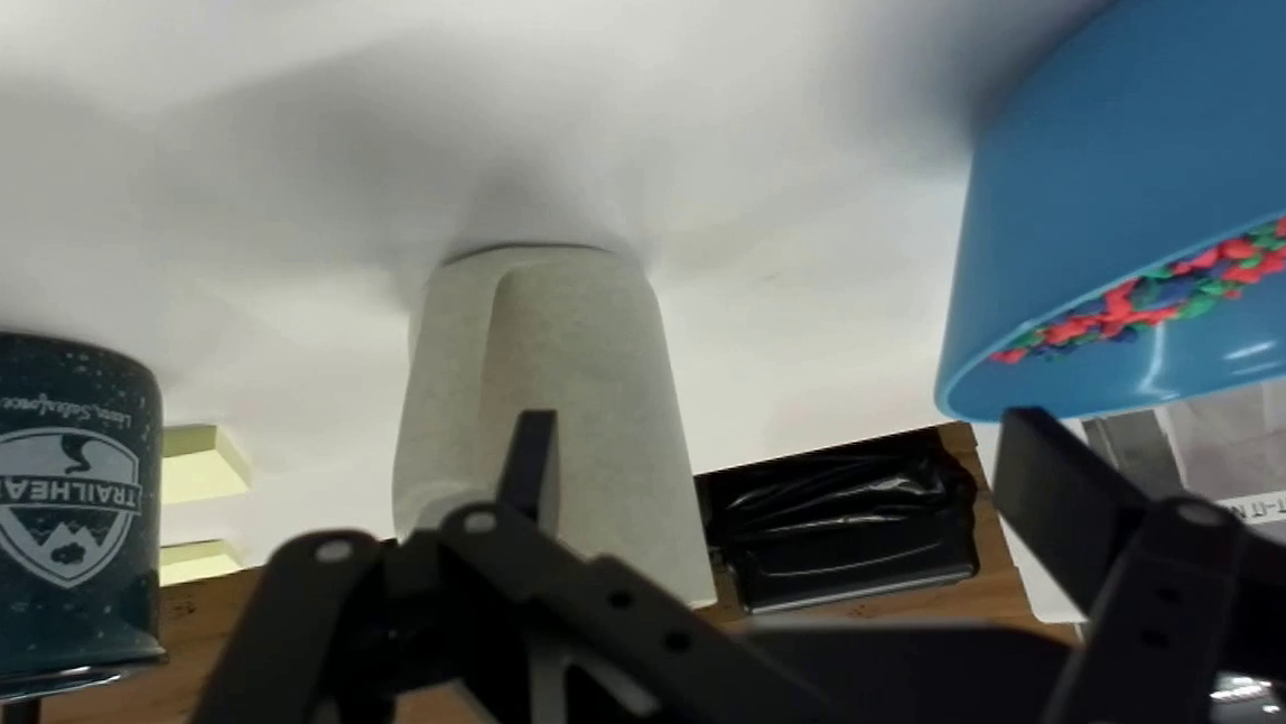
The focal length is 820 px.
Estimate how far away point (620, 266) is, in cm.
24.2
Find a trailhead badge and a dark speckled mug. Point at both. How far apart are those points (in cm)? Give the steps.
Trailhead badge: at (52, 484), depth ≈ 22.0 cm
Dark speckled mug: at (31, 408), depth ≈ 22.3 cm
Difference in the image plane ≈ 2.1 cm
Depth difference = 22.3 - 22.0 = 0.3 cm
Distance = √(difference in the image plane² + depth difference²) = √(2.1² + 0.3²) = 2.1 cm
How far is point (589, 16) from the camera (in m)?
0.153
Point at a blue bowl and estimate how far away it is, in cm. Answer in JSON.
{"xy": [1162, 142], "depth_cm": 13.9}
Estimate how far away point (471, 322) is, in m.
0.206
